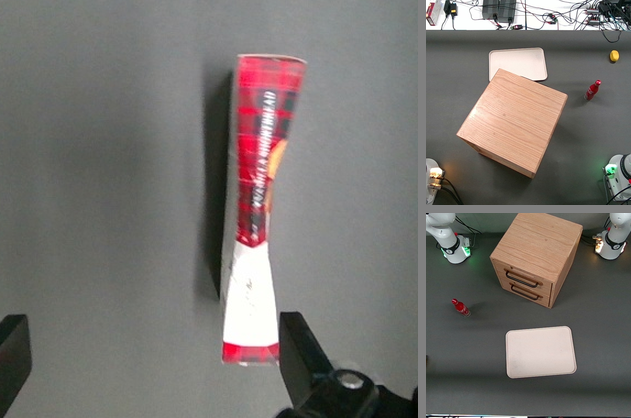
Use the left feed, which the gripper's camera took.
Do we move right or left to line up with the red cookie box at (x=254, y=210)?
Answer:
right
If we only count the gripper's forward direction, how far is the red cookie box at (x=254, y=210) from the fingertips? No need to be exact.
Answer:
12 cm
